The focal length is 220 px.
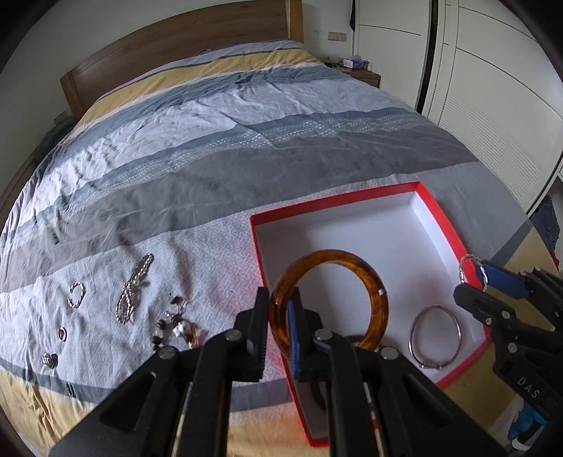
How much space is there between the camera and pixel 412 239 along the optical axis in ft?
0.711

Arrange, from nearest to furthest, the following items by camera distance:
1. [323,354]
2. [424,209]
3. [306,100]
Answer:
1. [323,354]
2. [424,209]
3. [306,100]

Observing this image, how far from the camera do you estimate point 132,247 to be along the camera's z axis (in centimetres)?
23.4

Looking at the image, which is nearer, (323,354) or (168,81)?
(323,354)

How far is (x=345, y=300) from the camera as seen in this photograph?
18.8cm

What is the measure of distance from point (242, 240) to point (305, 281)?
0.266ft

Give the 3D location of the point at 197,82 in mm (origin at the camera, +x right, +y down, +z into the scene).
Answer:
(-372, -706, 751)

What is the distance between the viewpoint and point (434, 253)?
205 mm

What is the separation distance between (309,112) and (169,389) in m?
0.519

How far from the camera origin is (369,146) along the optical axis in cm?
32.8

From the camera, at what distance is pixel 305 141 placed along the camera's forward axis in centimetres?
34.8

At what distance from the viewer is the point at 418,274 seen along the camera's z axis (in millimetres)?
195

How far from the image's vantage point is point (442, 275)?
0.190 m

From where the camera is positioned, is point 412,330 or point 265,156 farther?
point 265,156

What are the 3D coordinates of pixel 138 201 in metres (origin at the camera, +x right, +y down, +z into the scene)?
(-0.224, -0.057, 0.290)

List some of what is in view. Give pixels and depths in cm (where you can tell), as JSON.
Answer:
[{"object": "silver chain", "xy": [135, 284]}, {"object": "bedcover", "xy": [211, 148], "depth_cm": 36.0}, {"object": "twisted ring", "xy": [77, 294]}, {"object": "shallow red box", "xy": [437, 214], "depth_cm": 19.5}, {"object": "bed", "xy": [246, 148], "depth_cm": 34.6}, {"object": "amber tortoiseshell bangle", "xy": [366, 281]}]

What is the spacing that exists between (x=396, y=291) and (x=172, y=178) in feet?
1.156

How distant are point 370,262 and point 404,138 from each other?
0.323m
